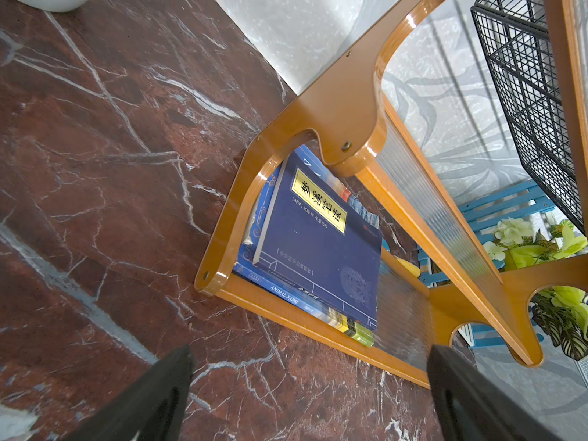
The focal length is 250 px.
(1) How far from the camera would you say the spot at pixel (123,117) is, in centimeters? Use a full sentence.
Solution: Along the camera's viewing axis, the spot at pixel (123,117) is 21.9 cm out.
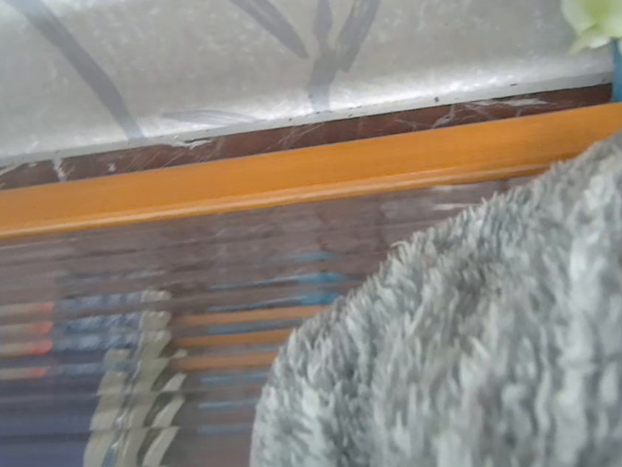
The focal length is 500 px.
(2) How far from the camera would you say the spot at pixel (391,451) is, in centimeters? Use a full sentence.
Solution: Along the camera's viewing axis, the spot at pixel (391,451) is 6.8 cm out.
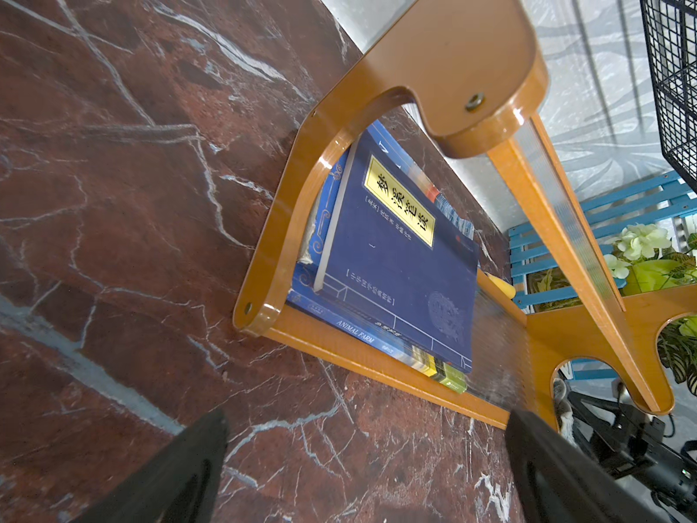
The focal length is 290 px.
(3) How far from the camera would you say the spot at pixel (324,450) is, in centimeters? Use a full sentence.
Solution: Along the camera's viewing axis, the spot at pixel (324,450) is 19.5 cm out.
